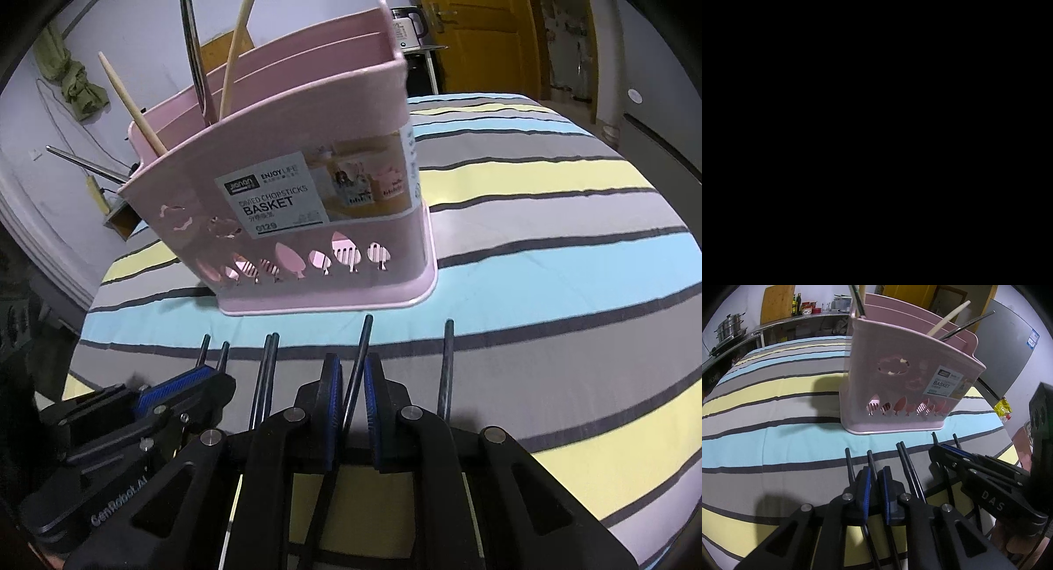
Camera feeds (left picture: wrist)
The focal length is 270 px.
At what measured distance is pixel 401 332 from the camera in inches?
4.99

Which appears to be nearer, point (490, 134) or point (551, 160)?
point (551, 160)

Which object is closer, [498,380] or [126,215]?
[498,380]

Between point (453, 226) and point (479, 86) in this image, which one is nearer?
point (453, 226)

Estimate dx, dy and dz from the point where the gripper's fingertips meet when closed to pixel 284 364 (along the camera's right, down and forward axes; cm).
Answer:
(-3.5, 0.1, 0.6)

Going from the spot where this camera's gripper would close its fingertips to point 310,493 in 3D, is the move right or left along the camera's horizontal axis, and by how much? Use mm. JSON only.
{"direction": "left", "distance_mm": 18}

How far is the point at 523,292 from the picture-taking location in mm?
116

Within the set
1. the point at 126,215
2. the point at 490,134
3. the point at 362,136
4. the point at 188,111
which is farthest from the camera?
the point at 126,215

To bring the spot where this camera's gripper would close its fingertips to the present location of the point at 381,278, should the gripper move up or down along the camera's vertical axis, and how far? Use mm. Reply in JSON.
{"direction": "up", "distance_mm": 44}

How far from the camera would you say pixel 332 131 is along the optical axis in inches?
2.77

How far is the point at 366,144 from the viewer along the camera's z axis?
0.07 meters

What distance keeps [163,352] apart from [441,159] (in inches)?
10.93

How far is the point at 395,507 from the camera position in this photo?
83mm

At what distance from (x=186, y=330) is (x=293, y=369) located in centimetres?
10.3

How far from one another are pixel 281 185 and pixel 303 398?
0.251ft

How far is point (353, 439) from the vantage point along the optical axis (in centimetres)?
10.5

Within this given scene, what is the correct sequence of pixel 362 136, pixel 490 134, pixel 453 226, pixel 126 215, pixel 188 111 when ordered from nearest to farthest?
pixel 362 136 < pixel 188 111 < pixel 453 226 < pixel 490 134 < pixel 126 215

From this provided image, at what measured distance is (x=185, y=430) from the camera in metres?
0.10

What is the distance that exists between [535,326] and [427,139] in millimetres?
209

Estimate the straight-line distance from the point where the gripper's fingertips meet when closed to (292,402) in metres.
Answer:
0.03

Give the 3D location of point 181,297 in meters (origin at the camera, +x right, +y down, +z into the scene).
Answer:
(-0.144, 0.003, 0.199)

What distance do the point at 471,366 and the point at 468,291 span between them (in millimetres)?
40

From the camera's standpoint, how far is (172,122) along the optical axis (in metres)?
0.10

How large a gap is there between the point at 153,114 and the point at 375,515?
0.803 ft

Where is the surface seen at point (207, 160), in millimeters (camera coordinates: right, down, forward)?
(-51, -48, 79)

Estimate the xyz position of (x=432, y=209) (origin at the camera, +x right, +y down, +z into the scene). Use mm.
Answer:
(57, -58, 172)

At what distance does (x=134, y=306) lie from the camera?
0.730 feet
